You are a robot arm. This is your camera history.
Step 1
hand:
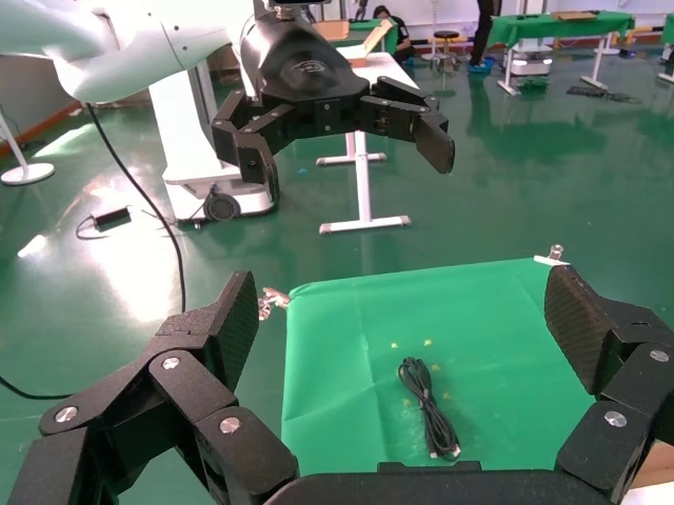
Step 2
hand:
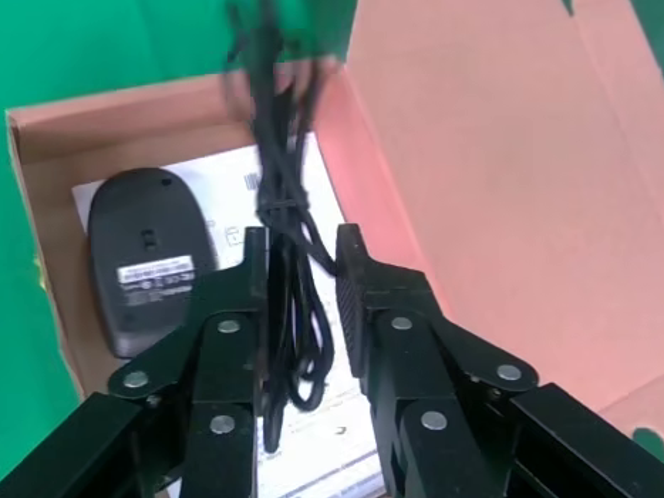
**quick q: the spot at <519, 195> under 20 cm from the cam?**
nope

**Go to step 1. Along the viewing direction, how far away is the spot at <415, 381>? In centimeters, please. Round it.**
about 71 cm

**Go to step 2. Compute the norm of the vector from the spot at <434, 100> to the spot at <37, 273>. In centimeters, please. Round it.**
about 24 cm

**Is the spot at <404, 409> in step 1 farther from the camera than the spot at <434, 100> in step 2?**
yep

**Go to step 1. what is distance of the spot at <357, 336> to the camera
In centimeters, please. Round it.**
about 82 cm

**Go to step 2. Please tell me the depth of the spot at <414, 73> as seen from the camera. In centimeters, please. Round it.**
about 36 cm

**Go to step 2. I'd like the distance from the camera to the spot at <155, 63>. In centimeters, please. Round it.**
about 36 cm

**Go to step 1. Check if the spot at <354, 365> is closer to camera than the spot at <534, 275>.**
yep

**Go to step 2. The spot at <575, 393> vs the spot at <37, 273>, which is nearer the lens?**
the spot at <37, 273>

